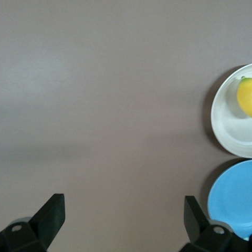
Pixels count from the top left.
Q1. Give me the depth of the round blue dish located at 251,196. In centimetres, please. Return JSON.
A1. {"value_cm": 42.4}

Q2. Give me the depth of the beige-cream plate located at 251,143. In centimetres, please. Return JSON.
A2. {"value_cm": 39.9}

Q3. Give me the depth of point 18,12. In centimetres, please. Return JSON.
A3. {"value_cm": 38.5}

Q4. Give me the depth of point 239,67. In centimetres, please. Return JSON.
A4. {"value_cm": 38.8}

Q5. Give me the depth of point 145,225. In centimetres, please. Return JSON.
A5. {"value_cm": 45.7}

